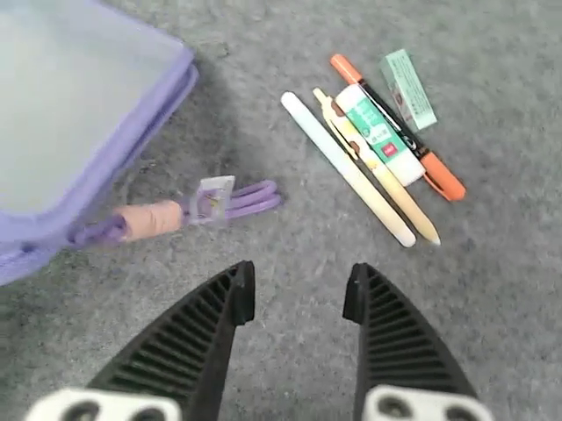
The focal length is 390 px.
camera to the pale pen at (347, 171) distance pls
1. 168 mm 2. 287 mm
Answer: 2. 287 mm
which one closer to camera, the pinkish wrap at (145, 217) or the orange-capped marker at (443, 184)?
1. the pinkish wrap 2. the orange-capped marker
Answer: 1. the pinkish wrap
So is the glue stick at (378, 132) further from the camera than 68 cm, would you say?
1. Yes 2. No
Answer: 2. No
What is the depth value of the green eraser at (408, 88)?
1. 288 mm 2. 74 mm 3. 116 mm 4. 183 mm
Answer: 1. 288 mm
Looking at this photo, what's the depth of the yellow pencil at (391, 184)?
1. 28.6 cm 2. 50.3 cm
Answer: 1. 28.6 cm
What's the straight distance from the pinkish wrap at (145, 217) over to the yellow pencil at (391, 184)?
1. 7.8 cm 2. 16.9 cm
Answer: 2. 16.9 cm
